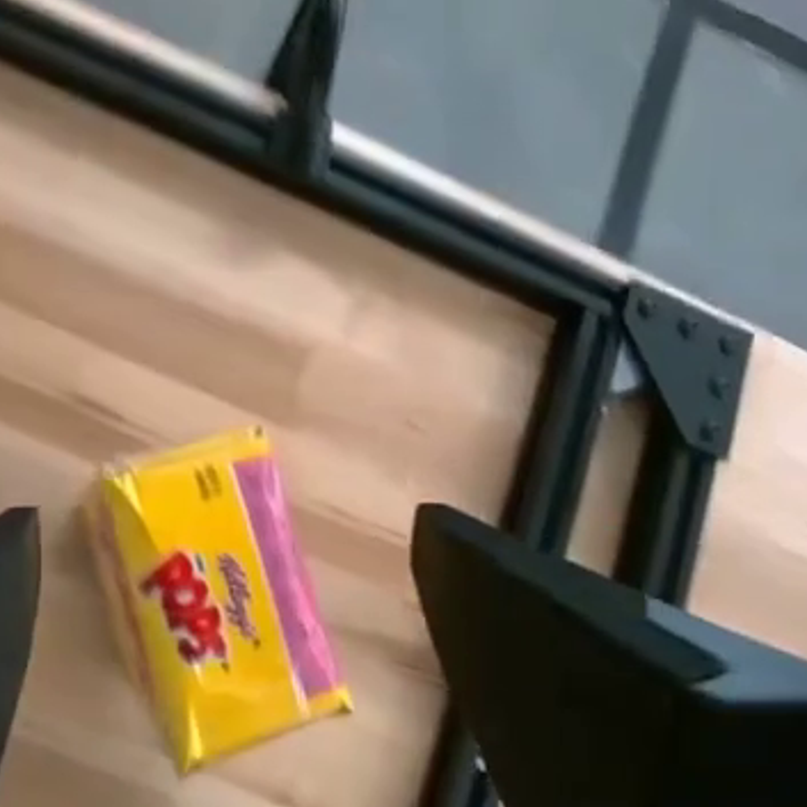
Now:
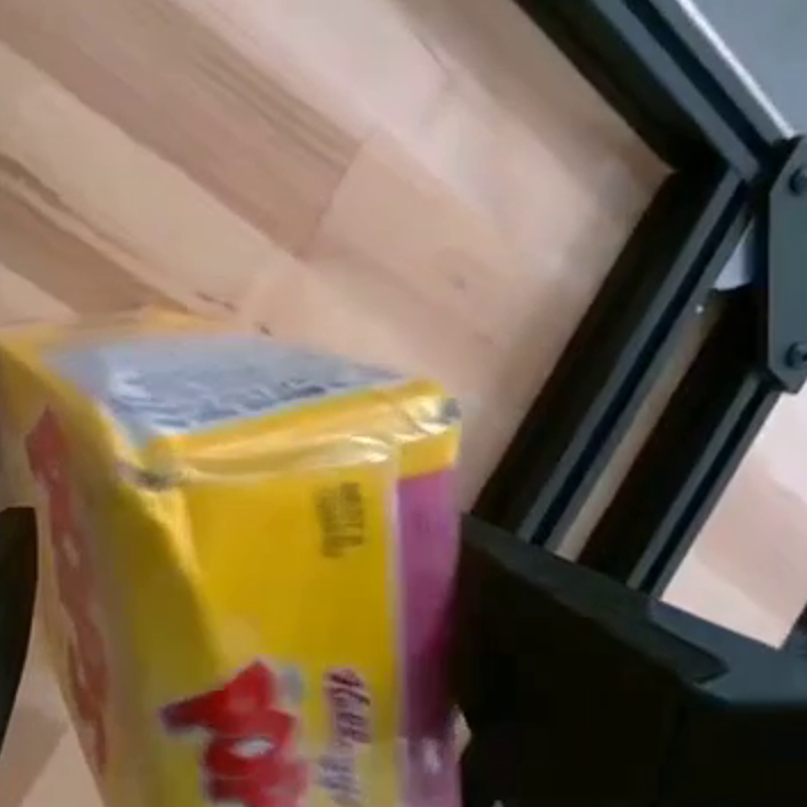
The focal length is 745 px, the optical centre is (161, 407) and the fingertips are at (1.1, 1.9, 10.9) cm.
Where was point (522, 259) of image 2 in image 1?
[455, 400]
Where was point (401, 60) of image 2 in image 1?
[322, 296]
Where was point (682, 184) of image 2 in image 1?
[563, 328]
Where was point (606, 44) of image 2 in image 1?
[466, 256]
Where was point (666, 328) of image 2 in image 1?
[581, 426]
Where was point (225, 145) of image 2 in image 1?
[217, 367]
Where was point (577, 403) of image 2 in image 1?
[528, 493]
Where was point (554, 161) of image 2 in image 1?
[461, 334]
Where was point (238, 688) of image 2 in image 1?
[171, 565]
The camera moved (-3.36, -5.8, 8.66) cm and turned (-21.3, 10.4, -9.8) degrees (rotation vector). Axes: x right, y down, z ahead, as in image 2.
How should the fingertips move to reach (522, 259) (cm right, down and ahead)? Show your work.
In image 1: (455, 400)
Lens distortion: small
With the camera's turn undone = (455, 400) rotated by (21.3, -10.4, 9.8) degrees = (341, 159)
Disparity in x = 341 - 522 = -181 px
Pixels from centre = 341 - 161 = 180 px
Depth = (focal length * move right - pixels from centre * move ahead) / disparity = (745 * (-3.36) - 180 * 8.66) / (-181) = (-2503.2 - 1558.8) / (-181) = -4062 / (-181) = 22.4 cm
Right of the camera = (x - centre x) * depth / focal length = (522 - 161) * 22.4 / 745 = 10.9 cm
Down from the camera = (y - centre y) * depth / focal length = (259 - 407) * 22.4 / 745 = -4.4 cm
From the fingertips = (right, down, depth) - fingertips = (10.9, -4.4, 22.4) - (1.1, 1.9, 10.9) = (9.8, -6.3, 11.5) cm
Would the fingertips close on that exact spot? no
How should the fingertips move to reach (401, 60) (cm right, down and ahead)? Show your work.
In image 1: (322, 296)
Lens distortion: small
With the camera's turn undone = (322, 296) rotated by (21.3, -10.4, 9.8) degrees = (239, 11)
Disparity in x = 239 - 401 = -162 px
Pixels from centre = 239 - 161 = 78 px
Depth = (focal length * move right - pixels from centre * move ahead) / disparity = (745 * (-3.36) - 78 * 8.66) / (-162) = (-2503.2 - 675.48) / (-162) = -3178.68 / (-162) = 19.6 cm
Right of the camera = (x - centre x) * depth / focal length = (401 - 161) * 19.6 / 745 = 6.3 cm
Down from the camera = (y - centre y) * depth / focal length = (60 - 407) * 19.6 / 745 = -9.1 cm
From the fingertips = (right, down, depth) - fingertips = (6.3, -9.1, 19.6) - (1.1, 1.9, 10.9) = (5.2, -11.0, 8.7) cm
Would the fingertips close on that exact spot? no
